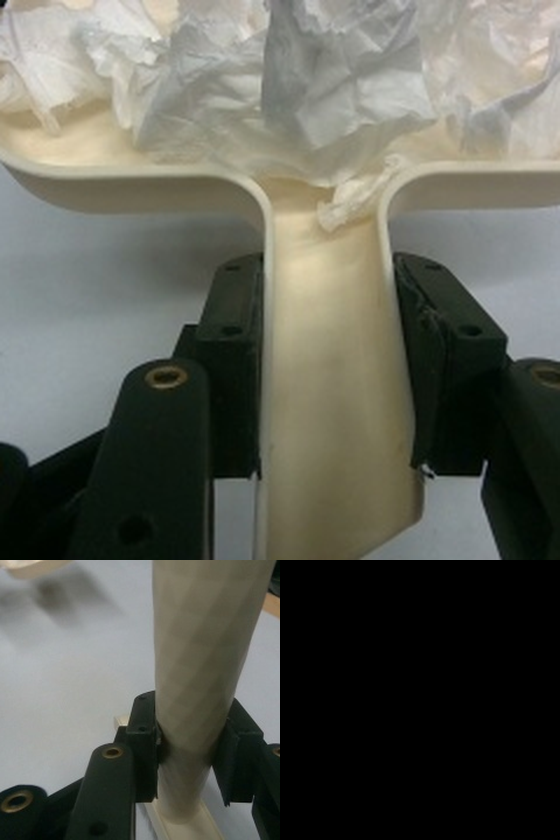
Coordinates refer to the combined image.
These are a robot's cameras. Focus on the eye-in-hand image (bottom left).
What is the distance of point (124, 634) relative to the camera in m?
0.38

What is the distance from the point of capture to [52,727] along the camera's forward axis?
11.03 inches

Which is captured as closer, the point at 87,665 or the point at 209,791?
the point at 209,791

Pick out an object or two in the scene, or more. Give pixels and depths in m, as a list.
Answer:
- round handle (203, 647): 0.057 m

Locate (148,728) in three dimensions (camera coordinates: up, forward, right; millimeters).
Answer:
(-9, 79, 3)

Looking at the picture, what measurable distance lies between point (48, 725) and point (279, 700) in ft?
0.88

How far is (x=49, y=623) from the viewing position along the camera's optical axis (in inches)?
15.89

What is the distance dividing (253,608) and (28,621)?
422mm

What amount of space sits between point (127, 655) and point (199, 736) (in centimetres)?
28.5

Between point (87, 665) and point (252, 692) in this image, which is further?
point (87, 665)

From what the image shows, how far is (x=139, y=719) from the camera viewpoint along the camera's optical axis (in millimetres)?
85

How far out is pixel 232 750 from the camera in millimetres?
76

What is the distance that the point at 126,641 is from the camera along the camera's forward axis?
0.37m

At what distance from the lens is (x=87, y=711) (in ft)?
0.96

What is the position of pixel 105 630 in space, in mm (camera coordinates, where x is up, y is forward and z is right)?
(105, 388, -51)

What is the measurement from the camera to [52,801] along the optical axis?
66 mm

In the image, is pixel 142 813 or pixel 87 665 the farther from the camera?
pixel 87 665

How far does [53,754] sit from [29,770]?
0.03 m
